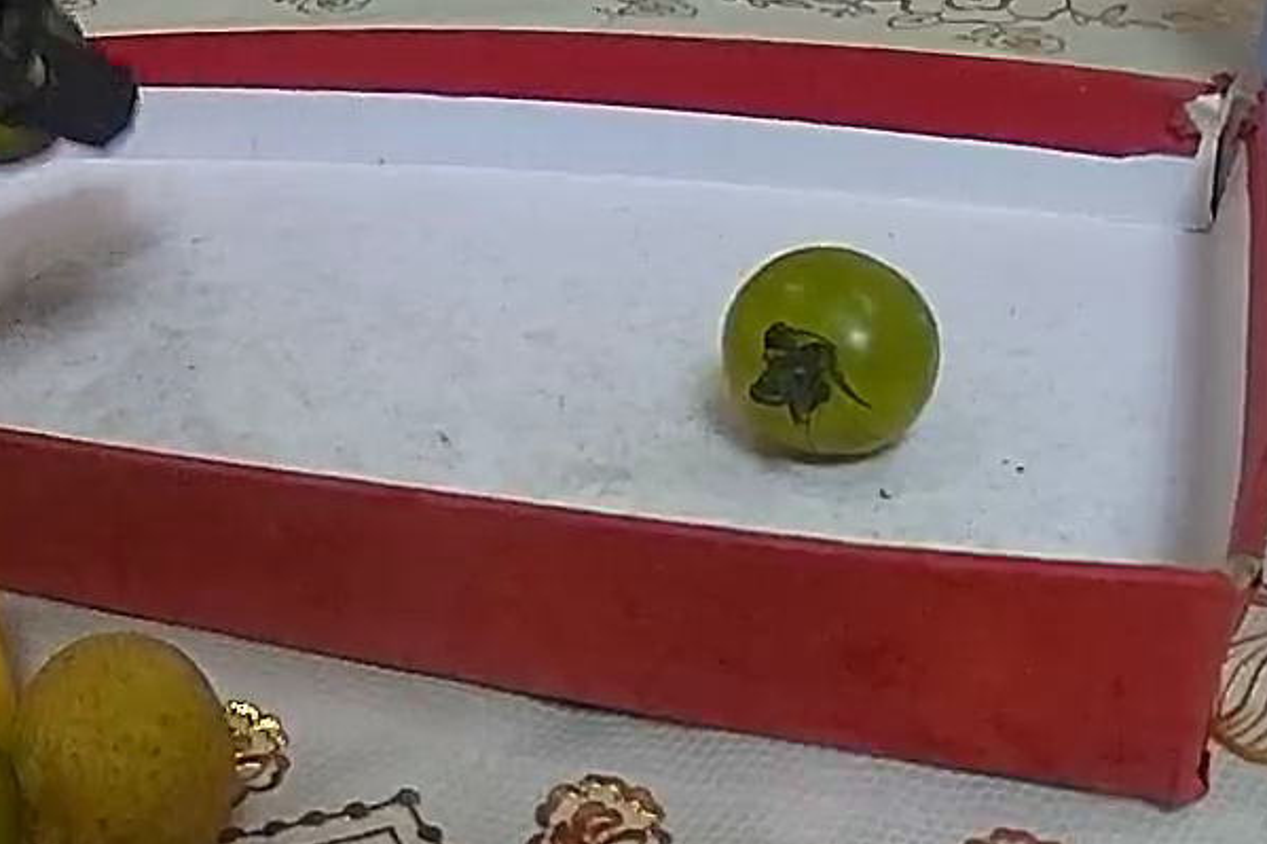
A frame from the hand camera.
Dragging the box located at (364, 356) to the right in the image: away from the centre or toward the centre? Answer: toward the centre
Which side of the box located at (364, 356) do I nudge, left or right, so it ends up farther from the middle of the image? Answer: right
